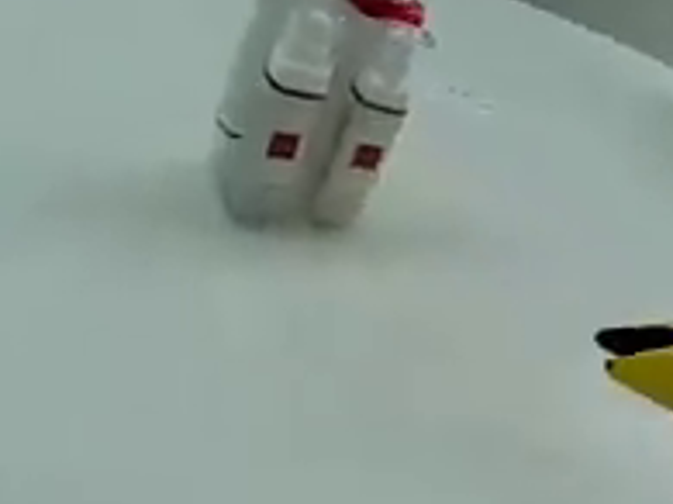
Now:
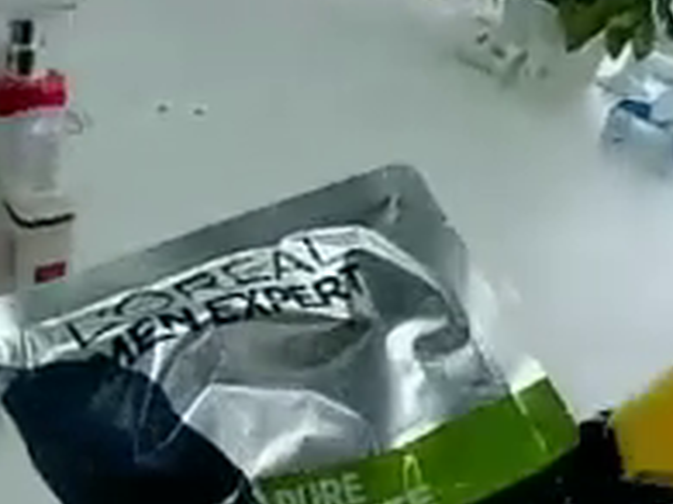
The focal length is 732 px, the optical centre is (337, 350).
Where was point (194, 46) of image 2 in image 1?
[490, 57]
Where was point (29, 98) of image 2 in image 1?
[395, 12]
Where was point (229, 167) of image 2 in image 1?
[506, 157]
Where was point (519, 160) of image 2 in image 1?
out of view
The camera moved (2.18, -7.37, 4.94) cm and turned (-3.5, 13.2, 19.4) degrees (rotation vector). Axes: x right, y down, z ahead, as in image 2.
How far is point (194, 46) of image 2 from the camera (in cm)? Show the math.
Match in image 1: (490, 57)
Lens distortion: too large to triangulate
Depth ~ 74.4 cm
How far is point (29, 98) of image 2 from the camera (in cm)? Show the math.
Match in image 1: (395, 12)
Lens distortion: too large to triangulate
Depth ~ 27.2 cm
